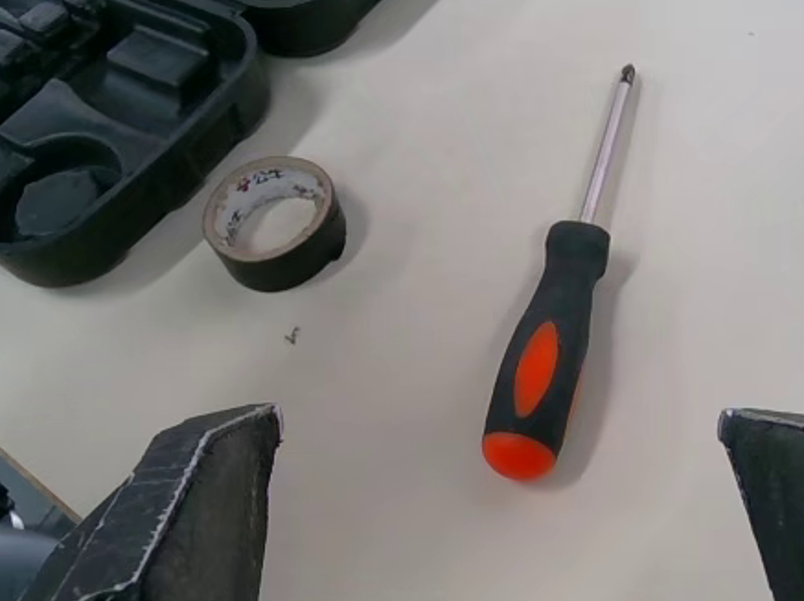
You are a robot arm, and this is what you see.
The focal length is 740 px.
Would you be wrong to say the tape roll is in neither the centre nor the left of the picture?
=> Yes
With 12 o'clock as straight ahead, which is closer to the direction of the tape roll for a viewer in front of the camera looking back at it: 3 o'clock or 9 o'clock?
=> 3 o'clock
